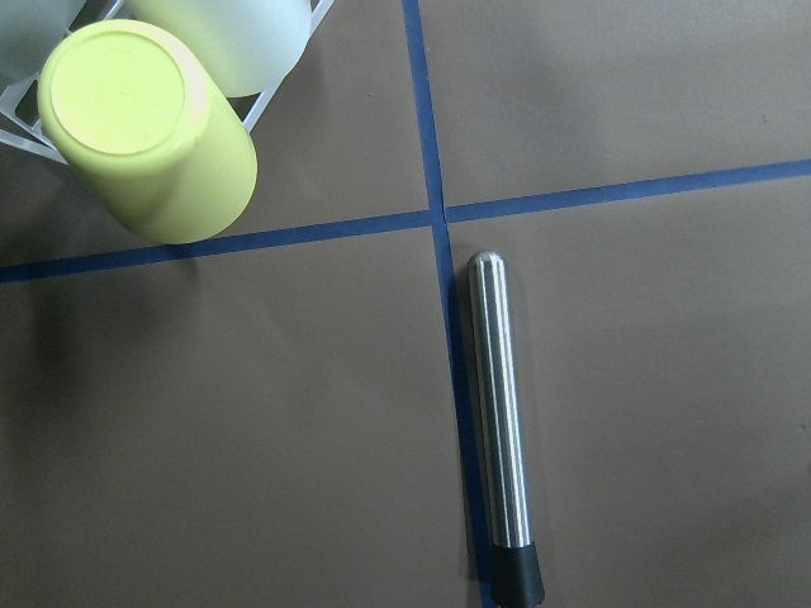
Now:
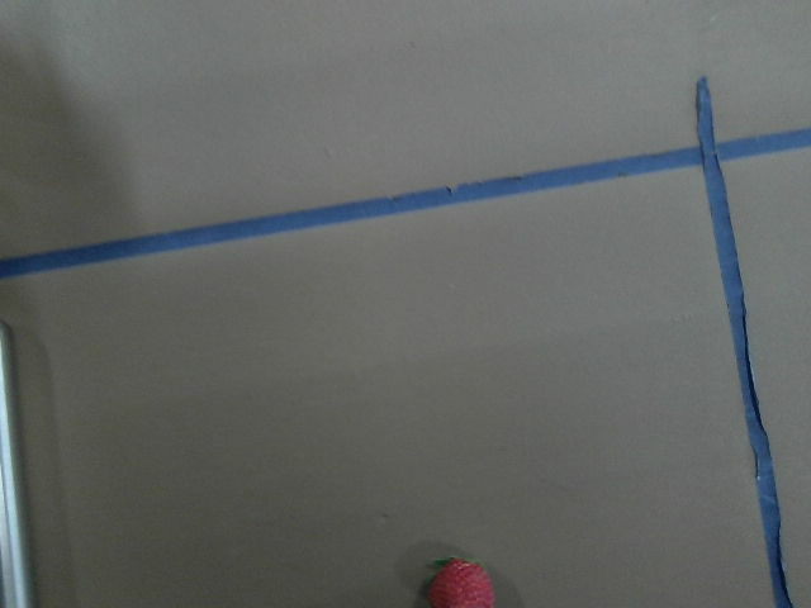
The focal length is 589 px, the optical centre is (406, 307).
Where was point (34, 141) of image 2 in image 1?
[517, 100]
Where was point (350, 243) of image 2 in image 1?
[782, 197]
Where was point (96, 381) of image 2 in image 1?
[566, 307]
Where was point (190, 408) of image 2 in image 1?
[644, 332]
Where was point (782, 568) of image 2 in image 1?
out of view
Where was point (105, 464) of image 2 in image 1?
[571, 376]
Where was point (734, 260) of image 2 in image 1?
out of view
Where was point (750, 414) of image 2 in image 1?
out of view
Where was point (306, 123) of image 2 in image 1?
[748, 93]
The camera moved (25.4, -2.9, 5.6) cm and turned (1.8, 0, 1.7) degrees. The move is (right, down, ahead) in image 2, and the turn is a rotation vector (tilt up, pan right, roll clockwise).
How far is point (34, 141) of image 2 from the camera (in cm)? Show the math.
In image 1: (517, 100)
Lens distortion: small
Without the rotation = (517, 100) rotated by (-1.8, 0, -1.7) degrees = (510, 117)
Shift in x = 510 - 34 = 476 px
Pixels from centre = 510 - 406 = 104 px
Depth = (focal length * move right - pixels from centre * move ahead) / shift = (589 * 25.4 - 104 * 5.6) / 476 = (14960.6 - 582.4) / 476 = 14378.2 / 476 = 30.2 cm
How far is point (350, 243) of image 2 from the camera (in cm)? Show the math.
In image 1: (782, 197)
Lens distortion: small
Without the rotation = (782, 197) rotated by (-1.8, 0, -1.7) degrees = (777, 205)
Shift in x = 777 - 350 = 427 px
Pixels from centre = 777 - 406 = 371 px
Depth = (focal length * move right - pixels from centre * move ahead) / shift = (589 * 25.4 - 371 * 5.6) / 427 = (14960.6 - 2077.6) / 427 = 12883 / 427 = 30.2 cm
